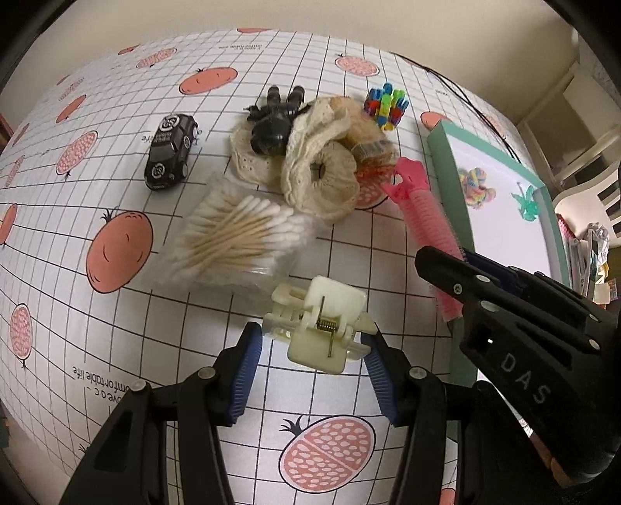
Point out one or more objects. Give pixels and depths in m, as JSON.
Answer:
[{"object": "black toy car", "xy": [170, 151], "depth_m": 0.138}]

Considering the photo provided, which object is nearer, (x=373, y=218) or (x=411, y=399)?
(x=411, y=399)

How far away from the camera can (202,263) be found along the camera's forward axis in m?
0.119

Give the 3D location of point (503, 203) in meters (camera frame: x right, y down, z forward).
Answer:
(0.228, -0.075, 0.204)

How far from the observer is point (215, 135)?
17.2 centimetres

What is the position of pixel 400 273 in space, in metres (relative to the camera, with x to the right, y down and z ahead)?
(0.065, 0.004, 0.162)

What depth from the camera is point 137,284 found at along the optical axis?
0.133m

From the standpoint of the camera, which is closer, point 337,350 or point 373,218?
point 337,350

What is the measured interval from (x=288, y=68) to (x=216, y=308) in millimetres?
277

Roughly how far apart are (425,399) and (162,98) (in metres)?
0.330

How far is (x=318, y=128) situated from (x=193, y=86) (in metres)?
0.196

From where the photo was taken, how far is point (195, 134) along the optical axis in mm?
165

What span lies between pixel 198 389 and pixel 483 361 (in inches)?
3.37

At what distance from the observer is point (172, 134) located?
136 millimetres

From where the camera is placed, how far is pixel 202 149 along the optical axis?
0.546ft

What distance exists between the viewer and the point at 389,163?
16.7cm

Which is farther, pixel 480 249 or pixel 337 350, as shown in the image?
pixel 480 249

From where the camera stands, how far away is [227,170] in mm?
164
